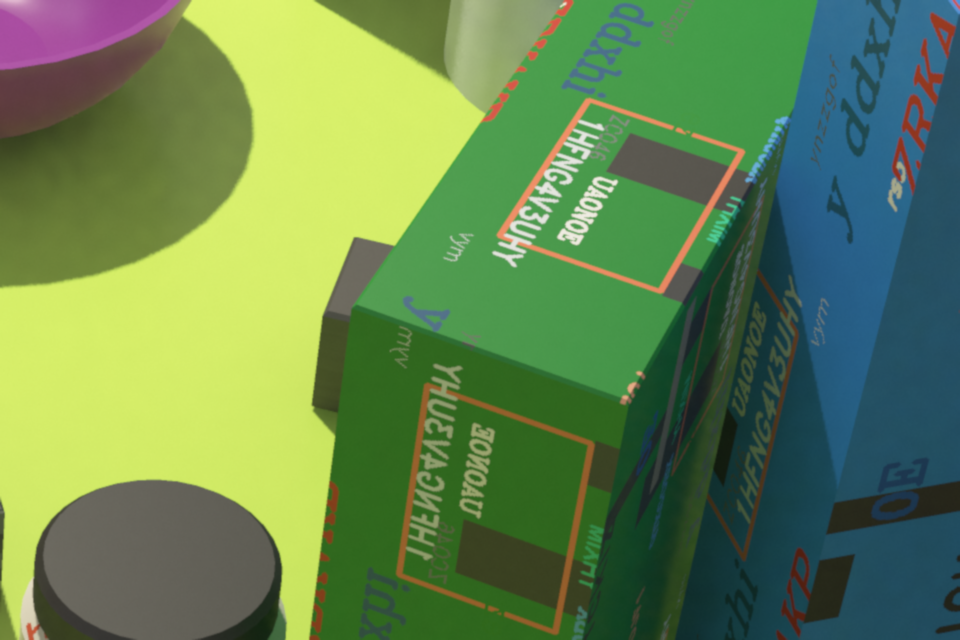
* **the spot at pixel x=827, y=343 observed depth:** 79 cm
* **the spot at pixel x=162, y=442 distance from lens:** 101 cm
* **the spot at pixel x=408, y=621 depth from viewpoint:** 80 cm
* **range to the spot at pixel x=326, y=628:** 81 cm
